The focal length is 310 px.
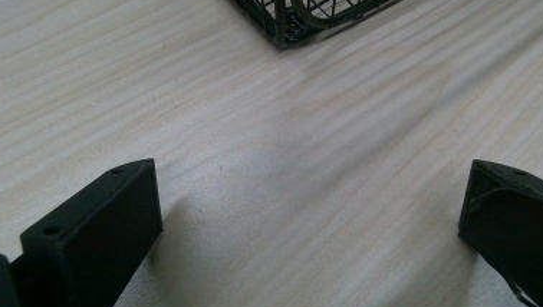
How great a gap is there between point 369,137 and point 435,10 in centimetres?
7.5

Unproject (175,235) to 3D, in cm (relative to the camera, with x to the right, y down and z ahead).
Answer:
(-3.0, 2.6, 9.8)

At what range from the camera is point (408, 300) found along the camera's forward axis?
0.086 m

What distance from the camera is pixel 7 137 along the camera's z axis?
4.62 inches

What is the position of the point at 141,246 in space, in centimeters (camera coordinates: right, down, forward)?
(-3.2, 2.3, 7.7)

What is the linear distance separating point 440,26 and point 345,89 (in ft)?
0.182

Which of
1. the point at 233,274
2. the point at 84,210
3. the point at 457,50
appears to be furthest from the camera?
the point at 457,50

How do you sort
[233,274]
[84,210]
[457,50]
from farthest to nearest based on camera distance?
1. [457,50]
2. [233,274]
3. [84,210]

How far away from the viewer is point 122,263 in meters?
0.070

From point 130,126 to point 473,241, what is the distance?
11.9 cm

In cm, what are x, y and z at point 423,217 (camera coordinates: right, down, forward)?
(4.8, 2.0, 9.7)

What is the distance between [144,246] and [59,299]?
24 mm

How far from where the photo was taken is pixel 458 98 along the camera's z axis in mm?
116

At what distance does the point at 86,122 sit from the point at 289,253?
8.9 cm

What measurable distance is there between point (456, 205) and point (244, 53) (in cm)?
9.7

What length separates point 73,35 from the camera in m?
0.140

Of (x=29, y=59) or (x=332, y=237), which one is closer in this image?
(x=332, y=237)

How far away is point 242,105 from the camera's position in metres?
0.119

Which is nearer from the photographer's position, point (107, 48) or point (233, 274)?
point (233, 274)

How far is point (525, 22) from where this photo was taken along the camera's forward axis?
0.132 m

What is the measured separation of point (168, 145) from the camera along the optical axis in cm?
11.3

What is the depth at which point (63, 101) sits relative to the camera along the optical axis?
0.124 meters

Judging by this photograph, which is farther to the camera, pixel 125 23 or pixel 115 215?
pixel 125 23
